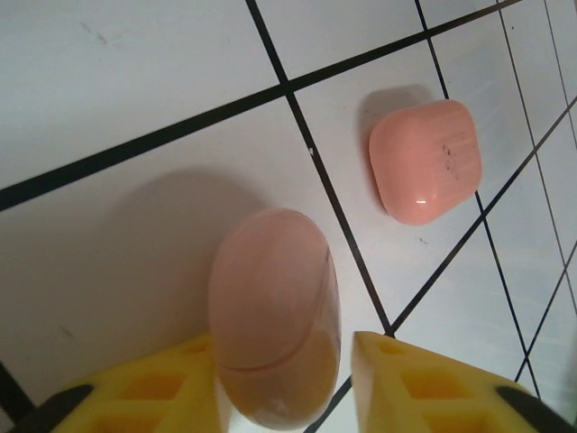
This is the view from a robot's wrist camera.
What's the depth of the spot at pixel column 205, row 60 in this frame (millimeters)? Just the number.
99

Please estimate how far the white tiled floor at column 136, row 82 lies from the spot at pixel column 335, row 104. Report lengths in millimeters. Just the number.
70

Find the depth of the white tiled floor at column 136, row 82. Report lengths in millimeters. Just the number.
88

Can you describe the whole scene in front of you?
I'm looking at a white surface crossed by a grid of black lines. A rounded object, pinkish with a yellowish lower part, sits between my yellow gripper fingers and casts a soft shadow. A glossy pink rounded-square object with small dark marks on it lies on the surface to the upper right.

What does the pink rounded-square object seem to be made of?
Smooth, shiny plastic, by the look of it

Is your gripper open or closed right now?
My gripper looks partly closed, with its fingers on either side of a rounded pinkish object.

